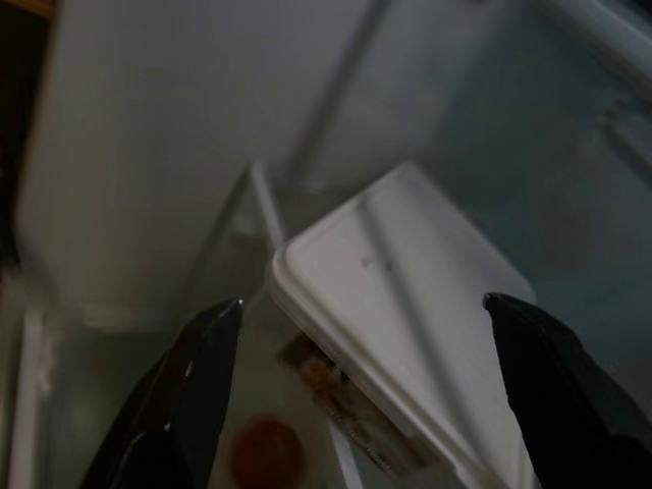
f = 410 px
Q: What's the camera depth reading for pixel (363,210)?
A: 0.300 metres
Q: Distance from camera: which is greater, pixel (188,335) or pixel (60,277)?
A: pixel (60,277)
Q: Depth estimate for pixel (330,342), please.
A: 0.228 metres
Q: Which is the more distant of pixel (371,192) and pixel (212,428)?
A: pixel (371,192)
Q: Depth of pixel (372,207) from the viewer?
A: 0.311 metres
